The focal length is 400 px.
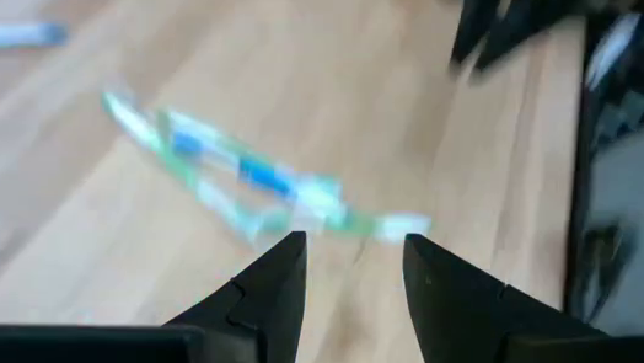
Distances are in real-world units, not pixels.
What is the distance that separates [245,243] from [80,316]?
0.131 m

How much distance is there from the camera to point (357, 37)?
0.490 m

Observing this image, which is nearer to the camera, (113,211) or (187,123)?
(113,211)

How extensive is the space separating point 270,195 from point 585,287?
0.362 meters

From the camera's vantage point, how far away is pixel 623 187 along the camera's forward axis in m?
0.542

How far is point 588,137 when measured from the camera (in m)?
0.565

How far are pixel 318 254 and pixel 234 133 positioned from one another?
0.140 meters

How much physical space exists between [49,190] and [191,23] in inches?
8.61

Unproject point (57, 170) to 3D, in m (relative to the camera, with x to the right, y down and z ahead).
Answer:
(-0.214, -0.009, 0.316)

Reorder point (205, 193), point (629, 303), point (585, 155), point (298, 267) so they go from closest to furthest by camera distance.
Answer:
point (298, 267) → point (205, 193) → point (629, 303) → point (585, 155)

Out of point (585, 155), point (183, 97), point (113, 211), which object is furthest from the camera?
point (585, 155)

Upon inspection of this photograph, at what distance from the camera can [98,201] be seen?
0.318 m

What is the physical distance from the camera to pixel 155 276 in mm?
309

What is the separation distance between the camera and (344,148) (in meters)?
0.419

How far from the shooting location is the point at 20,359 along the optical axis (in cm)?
3.5

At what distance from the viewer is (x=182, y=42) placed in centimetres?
40.5

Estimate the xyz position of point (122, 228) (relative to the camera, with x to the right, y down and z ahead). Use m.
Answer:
(-0.160, 0.037, 0.315)

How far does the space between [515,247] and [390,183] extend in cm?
16.0

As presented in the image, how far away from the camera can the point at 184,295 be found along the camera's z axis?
1.020 feet

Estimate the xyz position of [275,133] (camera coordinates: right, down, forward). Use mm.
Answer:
(-46, -48, 398)

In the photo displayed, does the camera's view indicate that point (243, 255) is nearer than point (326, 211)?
Yes

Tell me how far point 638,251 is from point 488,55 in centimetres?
35.6

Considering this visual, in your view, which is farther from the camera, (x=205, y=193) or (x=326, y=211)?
(x=326, y=211)
